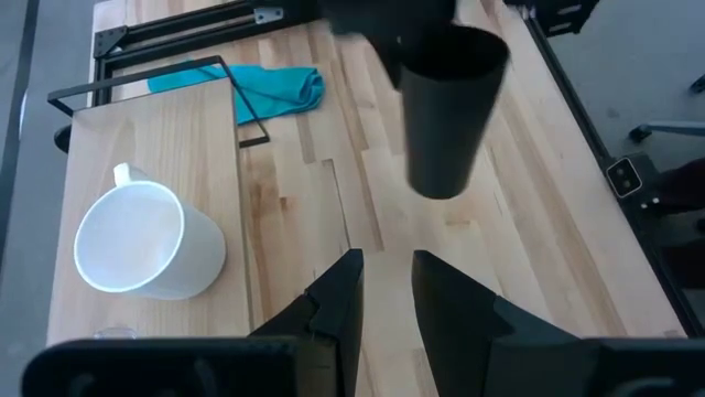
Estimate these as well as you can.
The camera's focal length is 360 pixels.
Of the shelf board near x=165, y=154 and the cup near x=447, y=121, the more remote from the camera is the shelf board.
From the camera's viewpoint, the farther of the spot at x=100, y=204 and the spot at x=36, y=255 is the spot at x=36, y=255.
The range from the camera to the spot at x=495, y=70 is 23.0 cm.
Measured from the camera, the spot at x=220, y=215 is 36.4 cm away.
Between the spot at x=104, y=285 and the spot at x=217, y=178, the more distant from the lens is the spot at x=217, y=178.
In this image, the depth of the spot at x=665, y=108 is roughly 137.8 cm.
